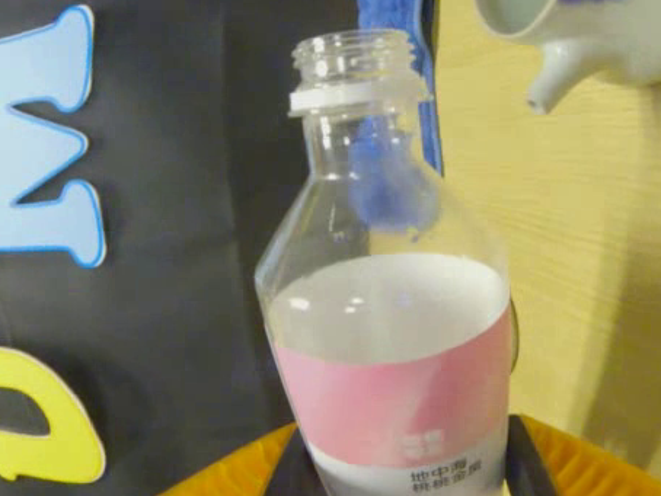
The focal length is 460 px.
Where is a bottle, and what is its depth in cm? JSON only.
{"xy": [385, 282], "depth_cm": 9.4}
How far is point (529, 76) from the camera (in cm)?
24.5
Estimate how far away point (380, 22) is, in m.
0.390
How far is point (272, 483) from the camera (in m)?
0.104
